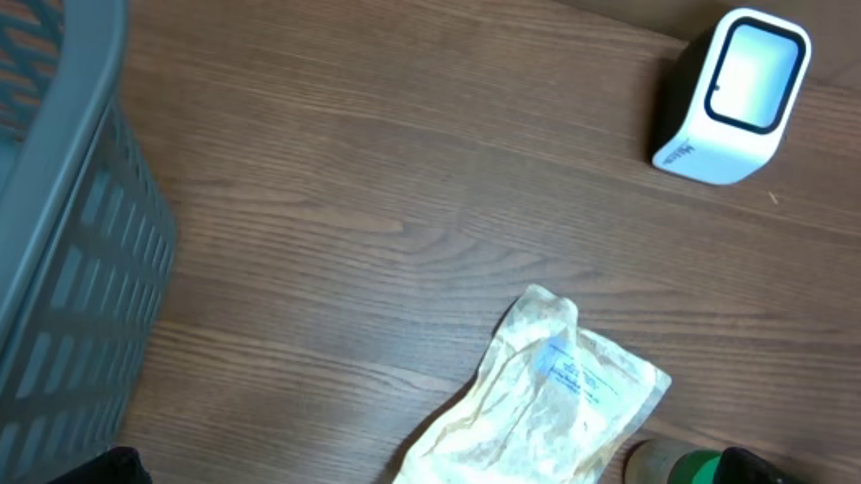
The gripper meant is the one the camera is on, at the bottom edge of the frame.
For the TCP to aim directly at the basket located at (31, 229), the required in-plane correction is 112 millimeters left and 20 millimeters up.
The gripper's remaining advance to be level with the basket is 79 millimeters.
